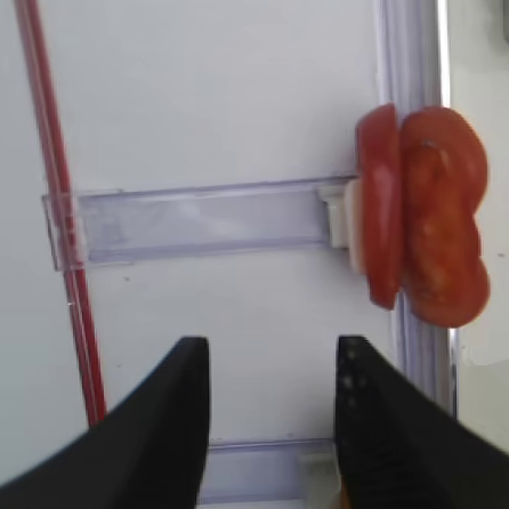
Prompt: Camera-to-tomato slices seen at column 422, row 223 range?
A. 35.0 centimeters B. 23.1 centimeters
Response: B

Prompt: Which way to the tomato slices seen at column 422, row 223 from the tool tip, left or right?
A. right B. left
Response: A

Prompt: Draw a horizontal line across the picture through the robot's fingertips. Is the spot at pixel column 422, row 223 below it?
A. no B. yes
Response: A

